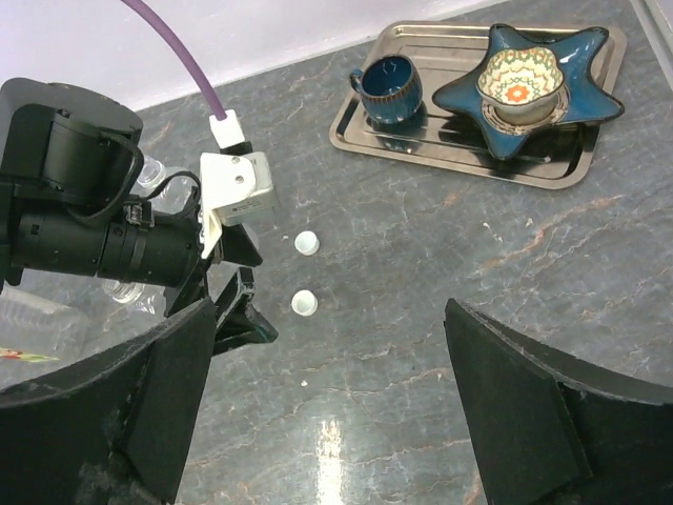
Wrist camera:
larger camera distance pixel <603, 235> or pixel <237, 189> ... pixel <603, 235>
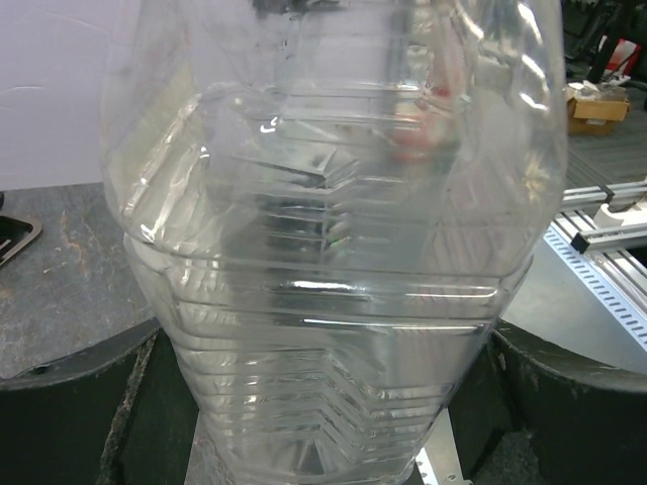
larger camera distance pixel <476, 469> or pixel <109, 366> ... pixel <476, 469>
